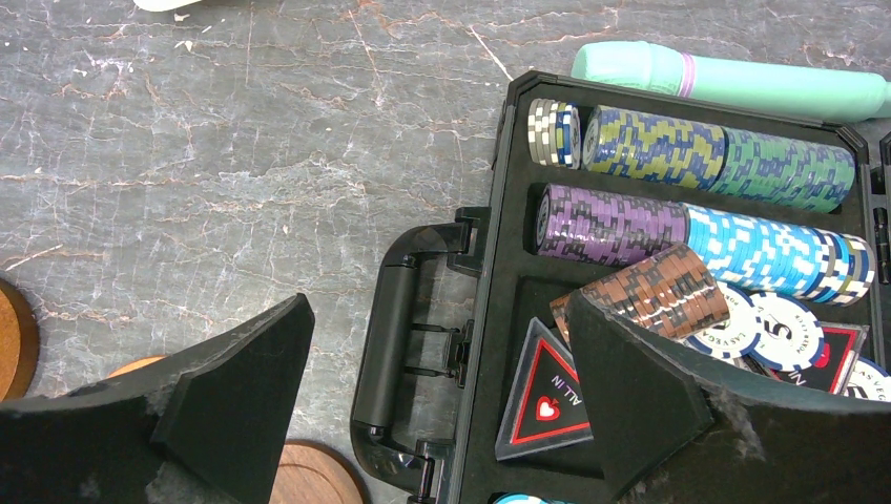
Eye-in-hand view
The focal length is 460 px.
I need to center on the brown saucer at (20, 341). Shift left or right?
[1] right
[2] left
2

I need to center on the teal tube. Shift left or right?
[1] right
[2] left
1

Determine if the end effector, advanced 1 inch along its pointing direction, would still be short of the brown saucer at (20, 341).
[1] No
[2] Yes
2

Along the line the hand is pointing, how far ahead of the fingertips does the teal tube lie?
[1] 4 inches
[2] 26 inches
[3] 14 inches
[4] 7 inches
4

